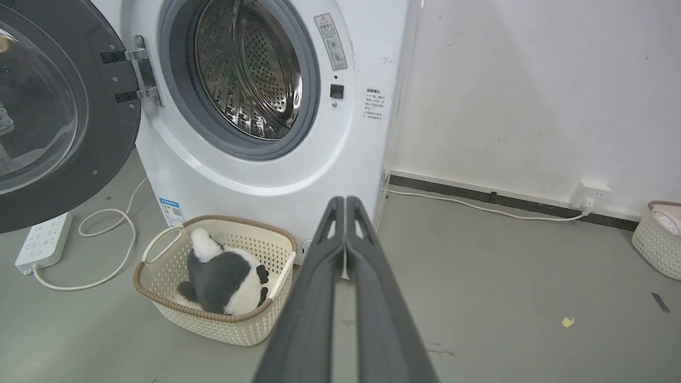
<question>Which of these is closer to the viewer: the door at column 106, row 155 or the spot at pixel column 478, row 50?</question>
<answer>the door at column 106, row 155</answer>
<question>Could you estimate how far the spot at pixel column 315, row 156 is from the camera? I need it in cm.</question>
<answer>50.9 cm</answer>
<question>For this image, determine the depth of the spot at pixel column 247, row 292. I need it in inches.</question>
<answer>21.1 in</answer>
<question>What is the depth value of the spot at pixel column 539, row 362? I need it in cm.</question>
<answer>52.8 cm</answer>
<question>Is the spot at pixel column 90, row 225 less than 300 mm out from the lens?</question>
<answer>nope</answer>
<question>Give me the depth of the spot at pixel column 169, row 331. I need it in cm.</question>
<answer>55.3 cm</answer>
